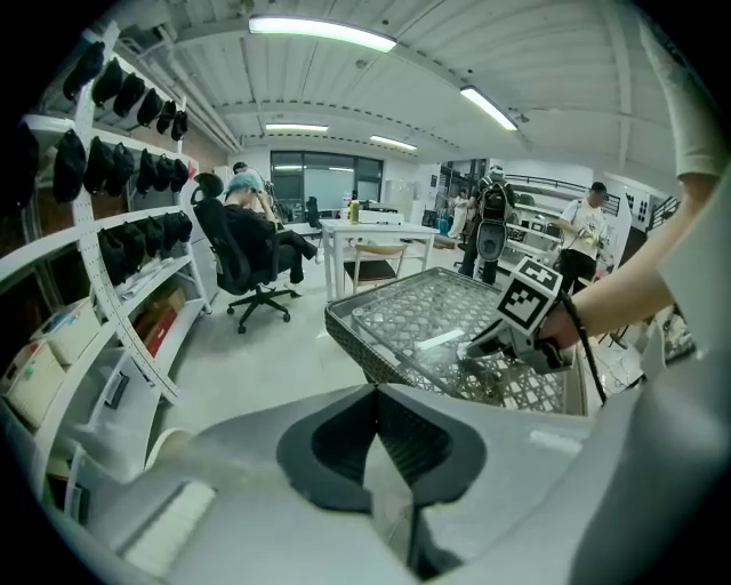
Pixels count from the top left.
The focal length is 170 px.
- Find the distance between the point at column 240, row 336 and the camera. (in cm) Number only.
= 114.3
- Is the point at column 393, row 241 less than 76 cm away from where the picture was taken?
= nope
- Which one is deeper in the image, the point at column 244, row 186 or the point at column 300, row 318?
= point at column 300, row 318
